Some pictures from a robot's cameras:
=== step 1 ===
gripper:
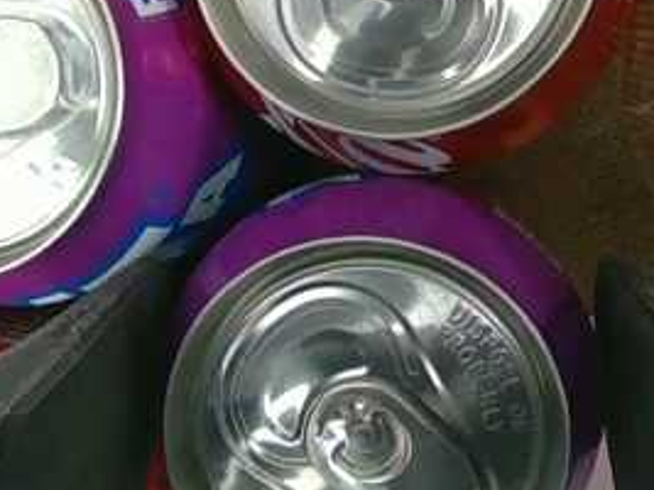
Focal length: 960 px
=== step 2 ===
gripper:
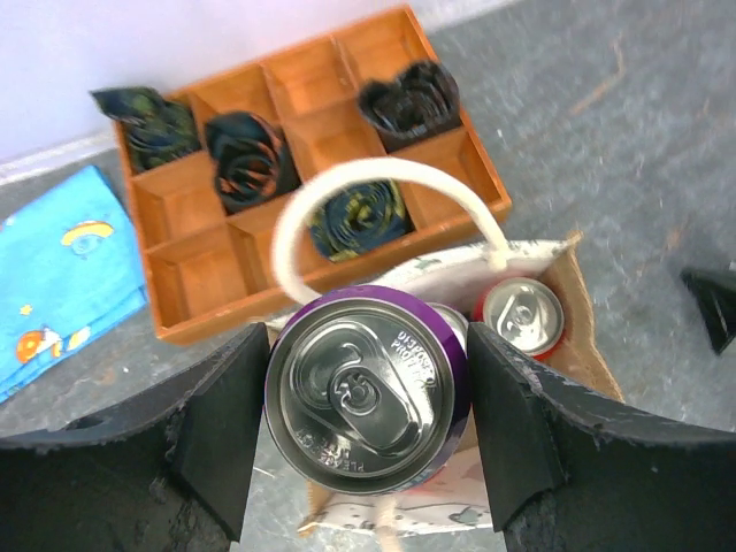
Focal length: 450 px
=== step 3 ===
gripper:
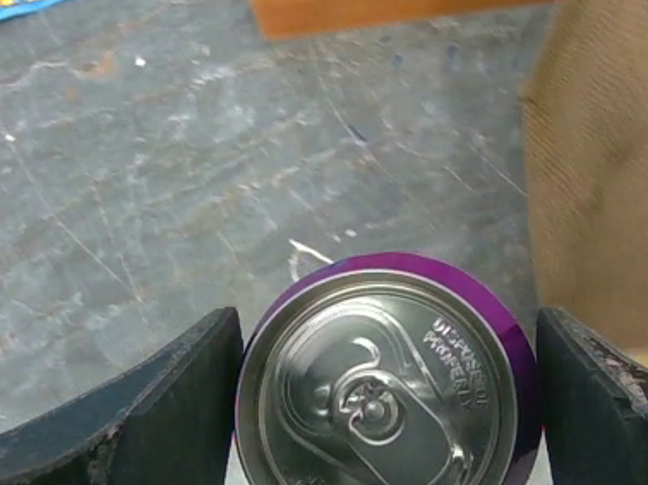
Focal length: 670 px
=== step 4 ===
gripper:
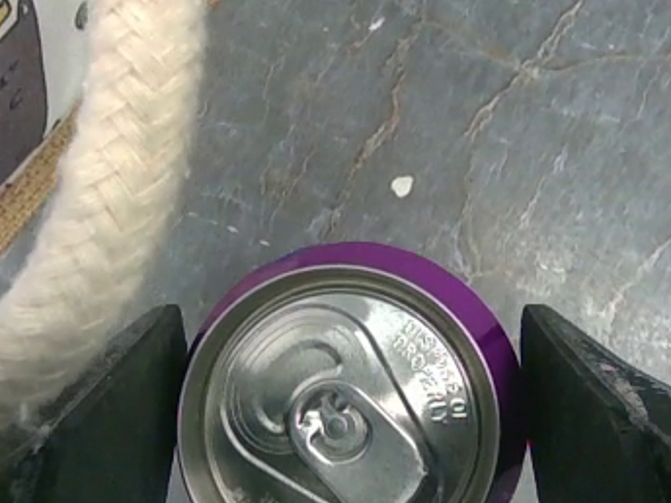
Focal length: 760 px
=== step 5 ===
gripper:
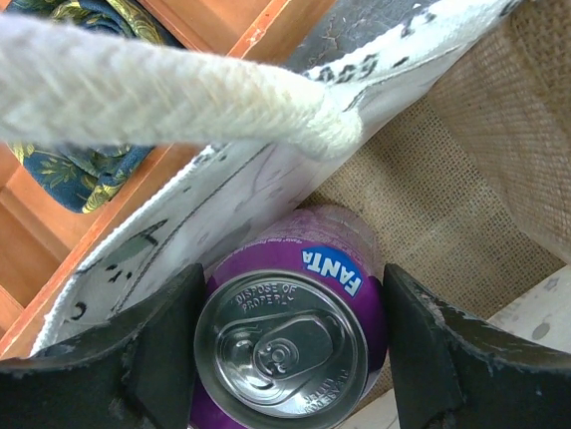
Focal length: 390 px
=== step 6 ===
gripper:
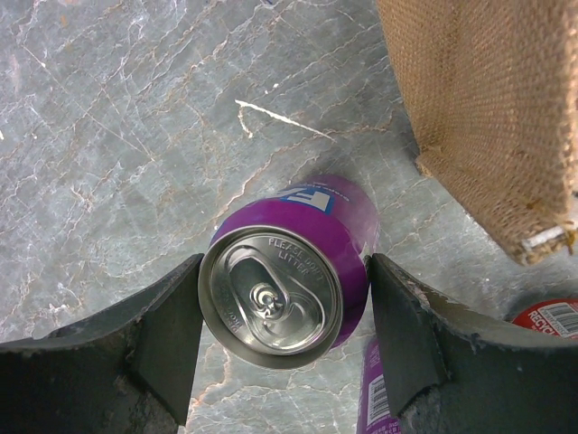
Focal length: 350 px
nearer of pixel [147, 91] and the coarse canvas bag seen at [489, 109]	the coarse canvas bag seen at [489, 109]
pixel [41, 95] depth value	10.1 inches
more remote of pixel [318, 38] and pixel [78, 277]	pixel [78, 277]
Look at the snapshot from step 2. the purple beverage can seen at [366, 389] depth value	5.0 inches
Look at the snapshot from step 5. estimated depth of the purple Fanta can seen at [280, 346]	4.5 inches
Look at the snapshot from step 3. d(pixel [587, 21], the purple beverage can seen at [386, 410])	6.4 inches
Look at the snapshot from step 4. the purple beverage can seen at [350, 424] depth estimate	5.0 inches
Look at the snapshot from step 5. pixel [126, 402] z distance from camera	2.9 inches
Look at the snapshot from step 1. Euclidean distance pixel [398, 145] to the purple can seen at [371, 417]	1.4 inches
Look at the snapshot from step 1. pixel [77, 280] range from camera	5.5 inches
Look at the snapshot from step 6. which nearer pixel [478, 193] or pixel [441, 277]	pixel [478, 193]
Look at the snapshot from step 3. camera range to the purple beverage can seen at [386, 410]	5.0 inches
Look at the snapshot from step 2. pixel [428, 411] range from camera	4.9 inches
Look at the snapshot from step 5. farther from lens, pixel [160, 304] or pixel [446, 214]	pixel [446, 214]
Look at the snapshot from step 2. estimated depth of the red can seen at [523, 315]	12.2 inches
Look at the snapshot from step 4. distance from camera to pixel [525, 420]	5.3 inches
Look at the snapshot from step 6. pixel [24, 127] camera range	10.5 inches
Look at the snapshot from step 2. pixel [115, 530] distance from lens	2.5 inches
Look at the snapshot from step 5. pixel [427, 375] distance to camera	3.5 inches
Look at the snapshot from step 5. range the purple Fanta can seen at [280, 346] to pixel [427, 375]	1.7 inches
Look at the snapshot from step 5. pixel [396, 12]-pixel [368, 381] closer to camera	pixel [368, 381]
